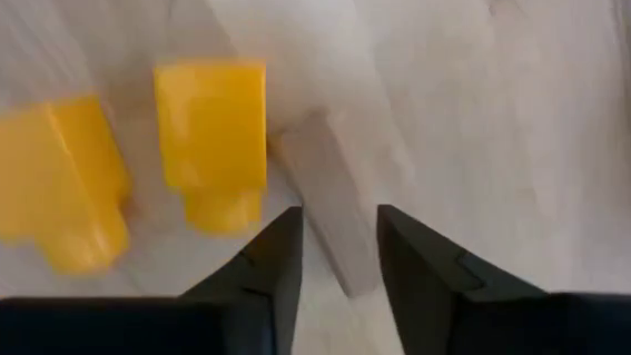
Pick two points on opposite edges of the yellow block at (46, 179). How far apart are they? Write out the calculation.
Actual size ≈ 5.5 cm
Edge pixels: (19, 112), (83, 272)
Apparent size = √((83 - 19)² + (272 - 112)²) = 172 px
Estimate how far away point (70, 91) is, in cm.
12.7
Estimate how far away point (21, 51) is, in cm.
12.2
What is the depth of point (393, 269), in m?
0.09
